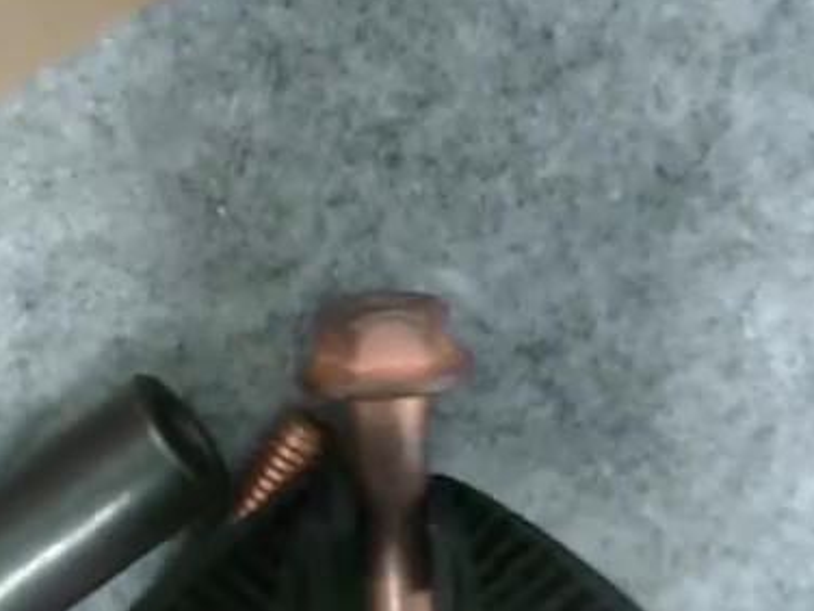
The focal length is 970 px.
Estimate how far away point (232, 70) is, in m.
0.121
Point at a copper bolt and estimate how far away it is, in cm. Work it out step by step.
Pixel: (295, 443)
Opposite edges: (234, 503), (315, 422)
Apparent size = √((315 − 234)² + (503 − 422)²) = 115 px
True size ≈ 1.4 cm
Distance from the camera = focal length × true size / apparent size = 970 × 1.4 / 115 = 11.8 cm
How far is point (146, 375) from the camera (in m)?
0.118
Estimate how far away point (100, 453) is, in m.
0.110
